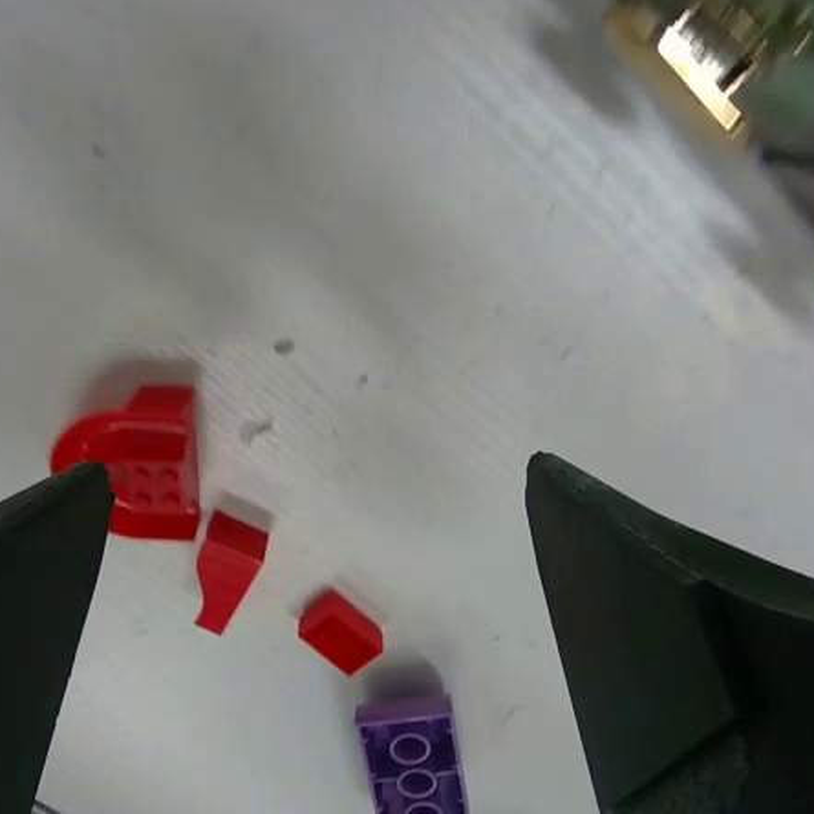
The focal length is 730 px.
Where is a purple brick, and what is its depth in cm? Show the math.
Position in the image: (408, 736)
Edges: (367, 766), (456, 752)
Size in pixels = sqrt((456 - 367)**2 + (766 - 752)**2) = 90 px
Real size ~ 2.9 cm
Depth = focal length * real size / size in pixels = 730 * 2.9 / 90 = 23.5 cm
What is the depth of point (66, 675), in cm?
12.7
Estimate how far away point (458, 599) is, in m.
0.236
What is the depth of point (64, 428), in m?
0.216
